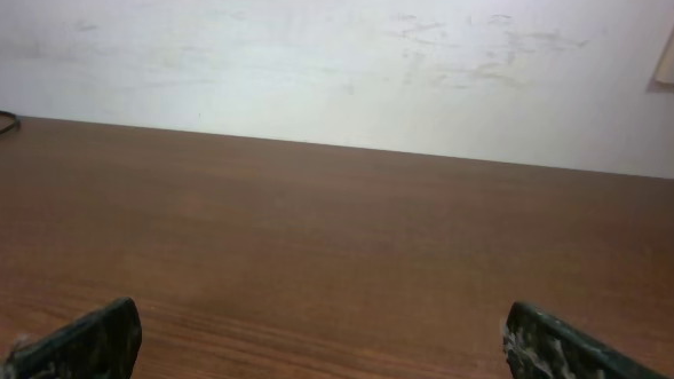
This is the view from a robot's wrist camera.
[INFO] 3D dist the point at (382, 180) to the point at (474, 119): 7.1 in
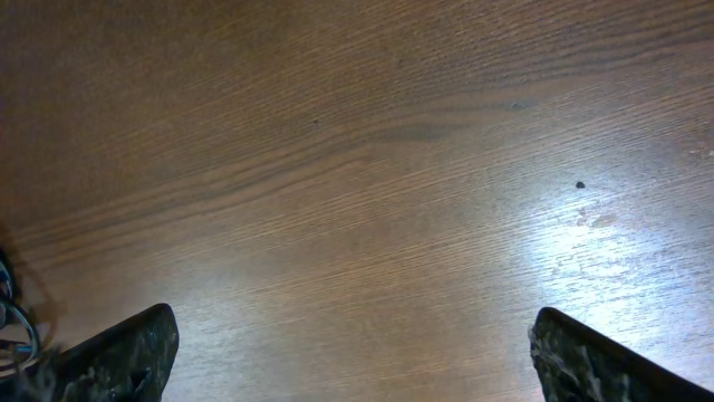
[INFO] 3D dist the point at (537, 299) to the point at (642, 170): 4.2 in
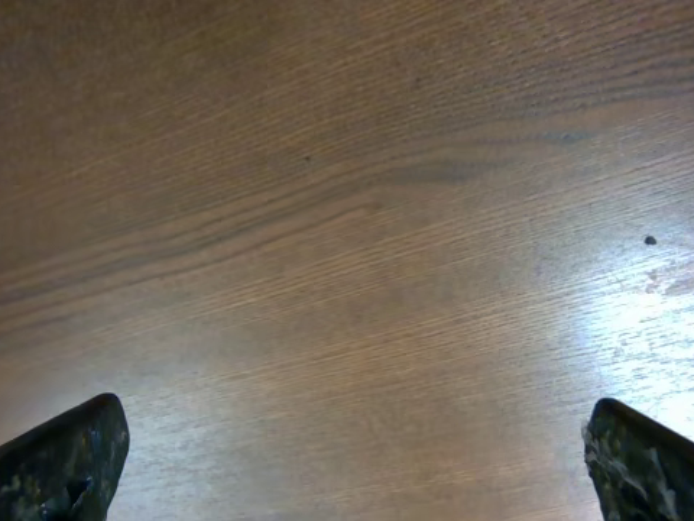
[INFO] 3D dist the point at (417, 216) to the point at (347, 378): 4.1 in
